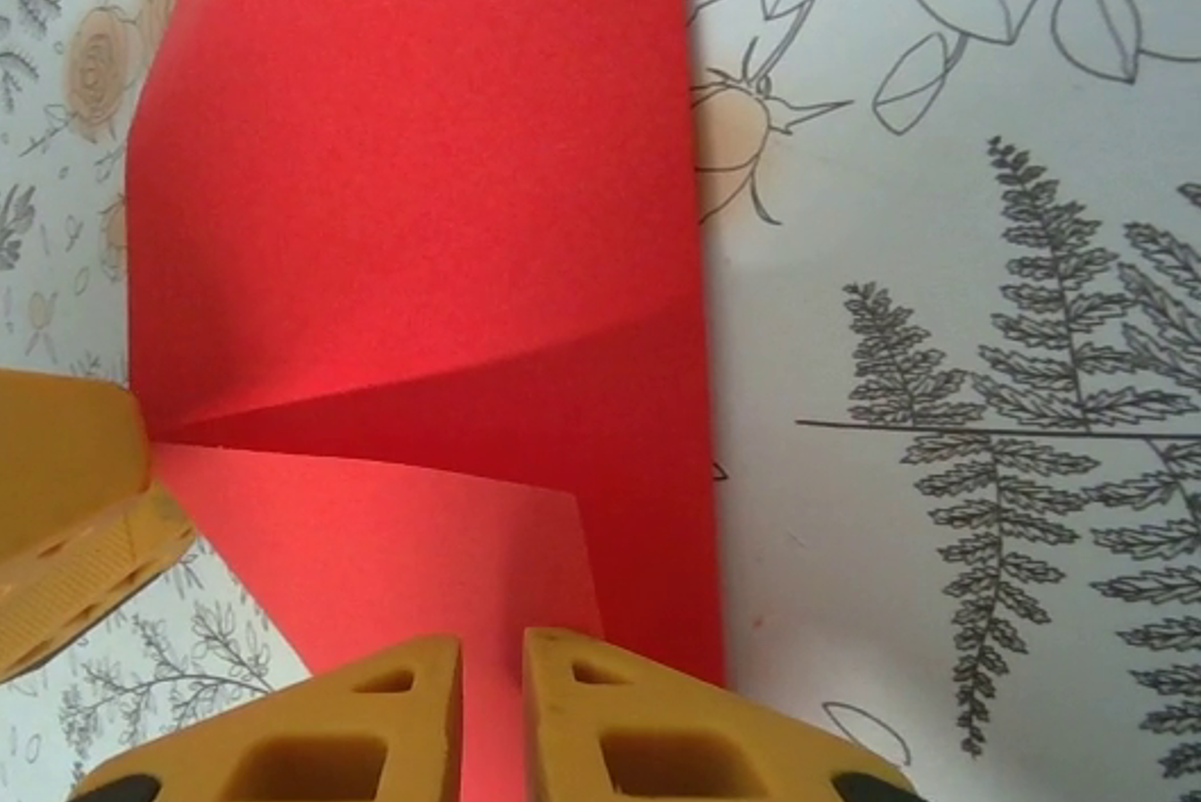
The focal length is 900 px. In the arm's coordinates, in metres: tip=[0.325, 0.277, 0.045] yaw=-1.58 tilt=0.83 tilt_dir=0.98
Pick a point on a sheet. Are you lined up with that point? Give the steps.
Sheet: at (441, 148)
Going straight down, the gripper lands at: (628, 619)
Offset right in the image ≈ -0.029 m
Offset up in the image ≈ 0.062 m
Image right, in the arm's axes = (cos(yaw), sin(yaw)) = (cos(-1.58), sin(-1.58)) = (-0.009, -1.000)
Image up, in the arm's axes = (-sin(yaw), cos(yaw)) = (1.000, -0.009)
Move = offset right * image right + offset up * image up = -0.029 * (-0.009, -1.000) + 0.062 * (1.000, -0.009) = (0.062, 0.028) m
New position = tip + move = (0.325, 0.277) + (0.062, 0.028) = (0.387, 0.305) m
Distance to move = sqrt(0.062^2 + 0.028^2) = 0.068 m
Lined up (within 0.02 m)? 0.068 >= 0.02, so no
